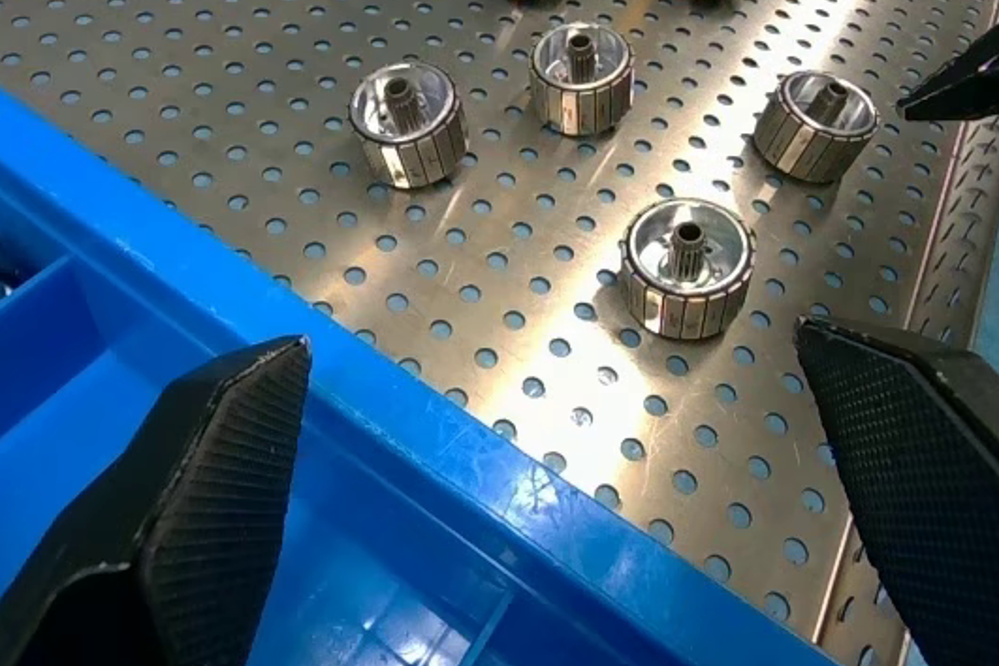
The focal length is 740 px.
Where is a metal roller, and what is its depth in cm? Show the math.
Position in the image: (819, 121)
Endpoints: (783, 173), (844, 82)
Size in the image = sqrt((844 - 783)^2 + (173 - 82)^2) = 110 px
Real size ≈ 3.5 cm
Distance = focal length * real size / size in the image = 740 * 3.5 / 110 = 23.5 cm
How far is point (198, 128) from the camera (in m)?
0.236
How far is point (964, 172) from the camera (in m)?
0.254
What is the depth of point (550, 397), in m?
0.193
